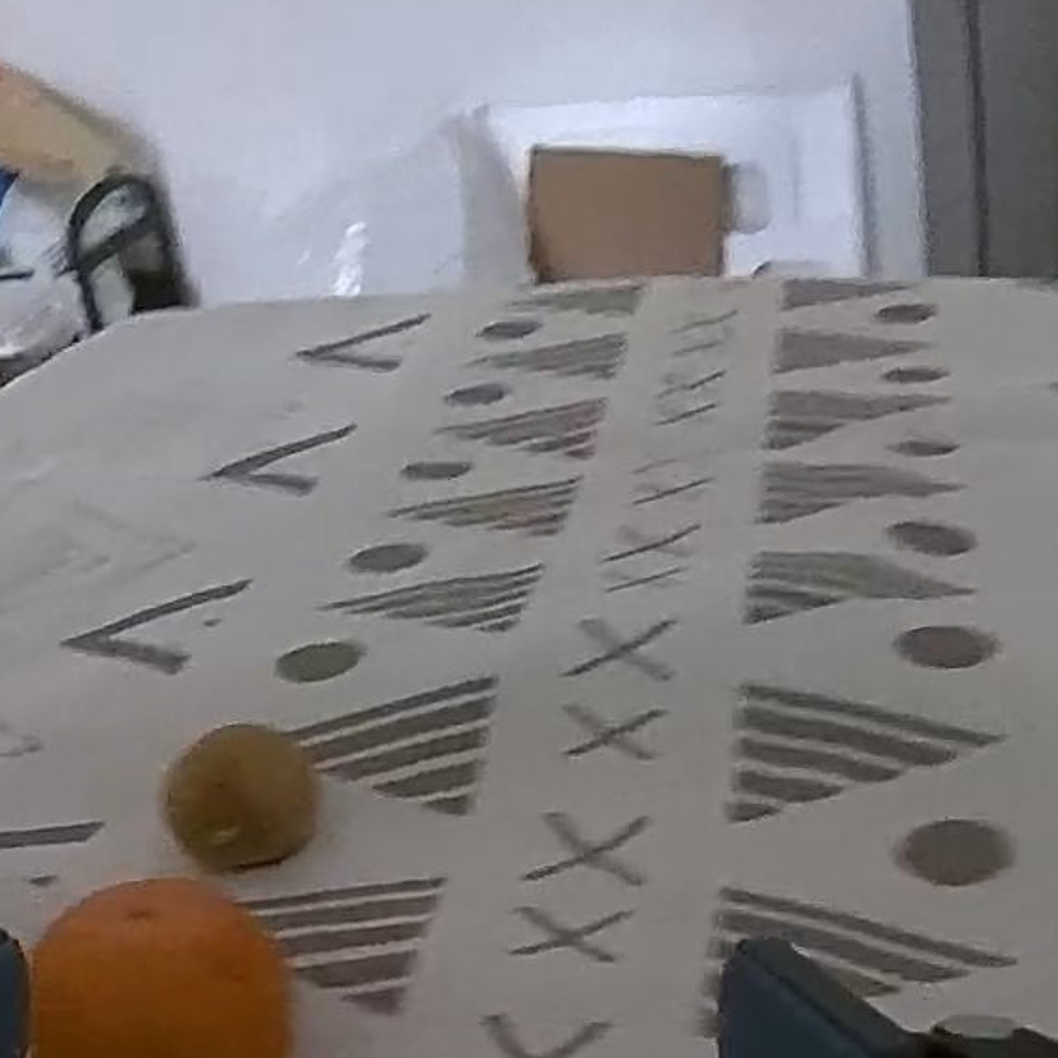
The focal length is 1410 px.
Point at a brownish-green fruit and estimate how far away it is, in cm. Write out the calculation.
Location: (245, 797)
Opposite edges: (162, 813), (319, 782)
Size in pixels = sqrt((319 - 162)^2 + (813 - 782)^2) = 160 px
Real size ≈ 2.9 cm
Distance from the camera = focal length * real size / size in pixels = 1410 * 2.9 / 160 = 25.6 cm
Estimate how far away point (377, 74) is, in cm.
168.9
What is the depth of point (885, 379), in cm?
37.1
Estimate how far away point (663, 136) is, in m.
1.581
